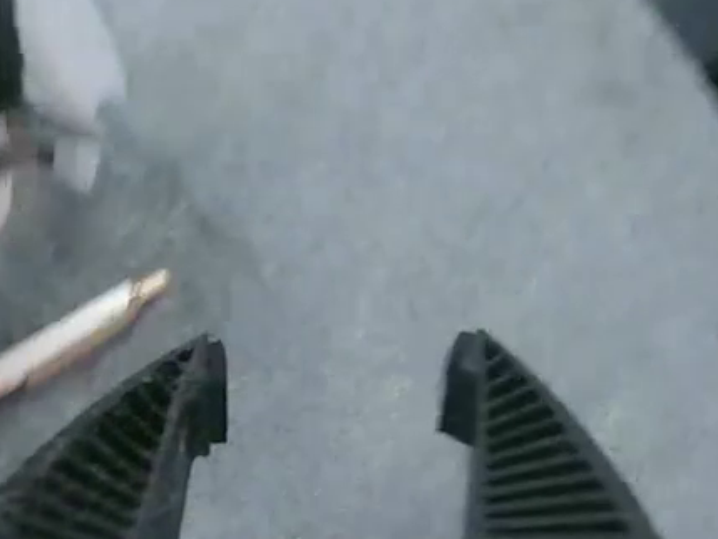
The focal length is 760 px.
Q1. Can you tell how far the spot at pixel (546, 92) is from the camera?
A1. 15.2 inches.

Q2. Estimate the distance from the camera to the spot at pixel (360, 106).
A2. 13.1 inches.

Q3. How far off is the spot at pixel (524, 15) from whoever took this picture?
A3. 15.4 inches.

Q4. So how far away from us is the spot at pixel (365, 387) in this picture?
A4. 11.9 inches.

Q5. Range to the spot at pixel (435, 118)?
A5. 13.8 inches.

